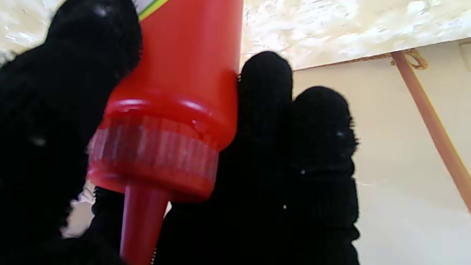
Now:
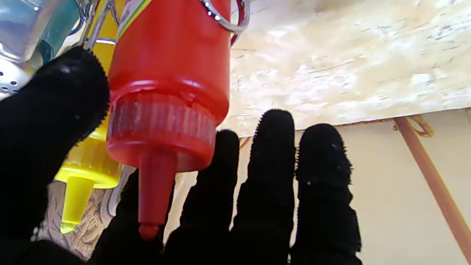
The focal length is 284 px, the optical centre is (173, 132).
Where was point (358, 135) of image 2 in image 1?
[358, 71]
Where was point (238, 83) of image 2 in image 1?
[246, 15]
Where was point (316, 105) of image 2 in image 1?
[319, 39]
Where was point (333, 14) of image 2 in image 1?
out of view
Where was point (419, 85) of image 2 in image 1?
[415, 14]
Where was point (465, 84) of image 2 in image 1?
[457, 12]
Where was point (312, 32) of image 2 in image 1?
out of view
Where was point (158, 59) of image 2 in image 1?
moved
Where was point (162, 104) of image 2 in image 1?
moved
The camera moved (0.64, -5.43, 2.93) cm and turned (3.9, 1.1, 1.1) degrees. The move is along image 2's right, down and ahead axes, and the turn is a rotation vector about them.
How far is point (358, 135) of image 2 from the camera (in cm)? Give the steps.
Match in image 1: (358, 71)
Lens distortion: small
Corrected for the turn = (358, 71) rotated by (-3.9, -1.1, -1.1) degrees = (347, 88)
Shift in y = 88 - 135 = -47 px
Pixels from centre = 88 - 132 = -44 px
Depth = (focal length · move down - pixels from centre · move ahead) / shift = (284 · (-5.43) - (-44) · 2.93) / (-47) = (-1542.12 - (-128.92)) / (-47) = -1413.2 / (-47) = 30.1 cm
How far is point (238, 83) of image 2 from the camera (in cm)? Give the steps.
Match in image 1: (246, 15)
Lens distortion: small
Corrected for the turn = (246, 15) rotated by (-3.9, -1.1, -1.1) degrees = (236, 36)
Shift in y = 36 - 83 = -47 px
Pixels from centre = 36 - 132 = -96 px
Depth = (focal length · move down - pixels from centre · move ahead) / shift = (284 · (-5.43) - (-96) · 2.93) / (-47) = (-1542.12 - (-281.28)) / (-47) = -1260.84 / (-47) = 26.8 cm
